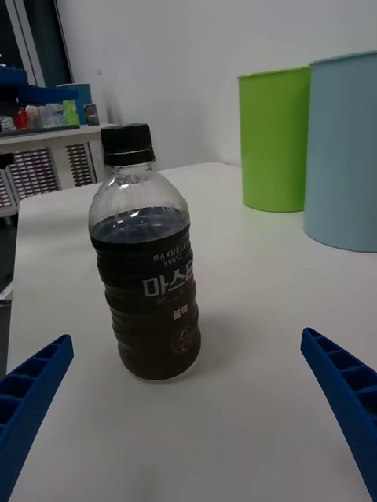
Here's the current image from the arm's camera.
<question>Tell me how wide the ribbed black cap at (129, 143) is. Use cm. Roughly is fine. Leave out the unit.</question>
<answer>3</answer>
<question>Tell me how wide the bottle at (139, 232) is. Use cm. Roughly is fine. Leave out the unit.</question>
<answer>6</answer>
